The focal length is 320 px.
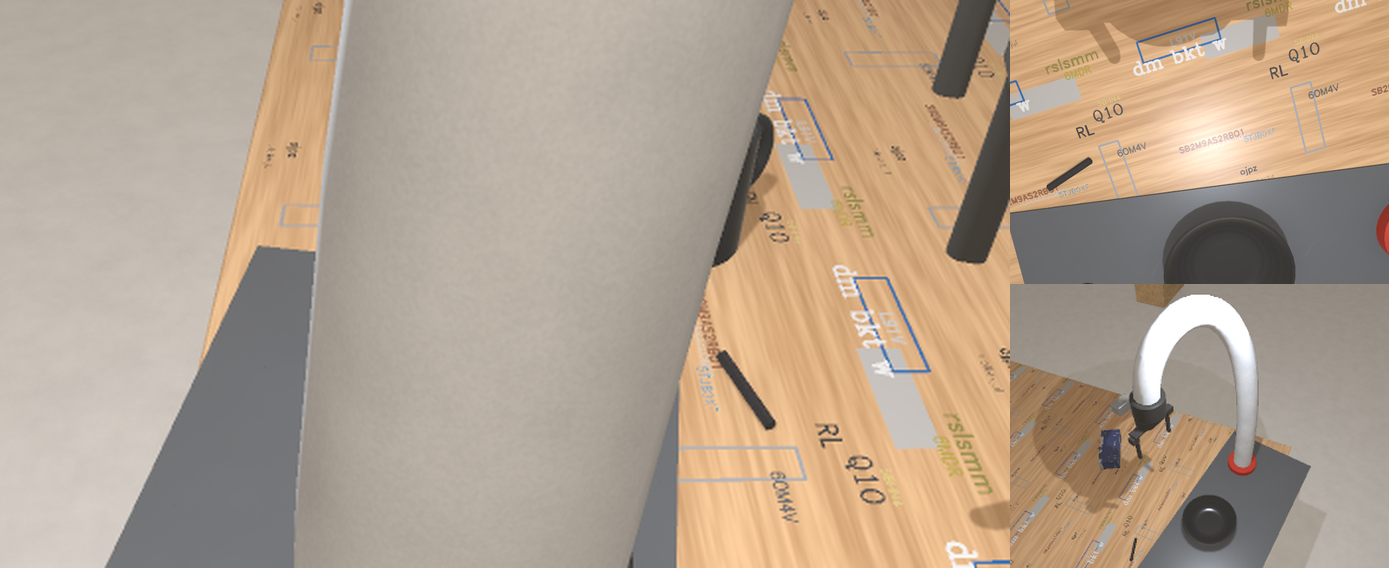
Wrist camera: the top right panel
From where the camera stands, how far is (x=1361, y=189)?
374 mm

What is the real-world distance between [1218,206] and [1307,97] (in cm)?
16.2

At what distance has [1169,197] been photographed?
37.1cm

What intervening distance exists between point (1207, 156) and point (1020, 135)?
21.3 centimetres

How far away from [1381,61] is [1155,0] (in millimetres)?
255

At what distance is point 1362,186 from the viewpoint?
0.373 metres

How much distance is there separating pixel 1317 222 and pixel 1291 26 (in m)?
0.229

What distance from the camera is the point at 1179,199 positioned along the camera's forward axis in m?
0.372

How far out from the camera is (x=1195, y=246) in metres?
0.377

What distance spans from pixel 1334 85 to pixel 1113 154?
0.859 ft

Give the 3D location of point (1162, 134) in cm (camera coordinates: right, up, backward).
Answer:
(-4.2, 0.9, -35.9)

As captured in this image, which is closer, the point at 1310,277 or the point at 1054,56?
the point at 1054,56

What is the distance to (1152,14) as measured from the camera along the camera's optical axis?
334 millimetres

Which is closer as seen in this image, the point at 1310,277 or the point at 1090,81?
the point at 1090,81

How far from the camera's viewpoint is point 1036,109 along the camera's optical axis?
0.351m

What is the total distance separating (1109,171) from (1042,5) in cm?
19.0

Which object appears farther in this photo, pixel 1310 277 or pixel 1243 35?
pixel 1310 277

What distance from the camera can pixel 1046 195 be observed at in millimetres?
371

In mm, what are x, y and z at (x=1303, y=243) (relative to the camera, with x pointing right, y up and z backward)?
(127, -125, -387)

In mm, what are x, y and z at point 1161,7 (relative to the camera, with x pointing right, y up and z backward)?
(-40, 142, -333)

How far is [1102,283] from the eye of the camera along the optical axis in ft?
1.285
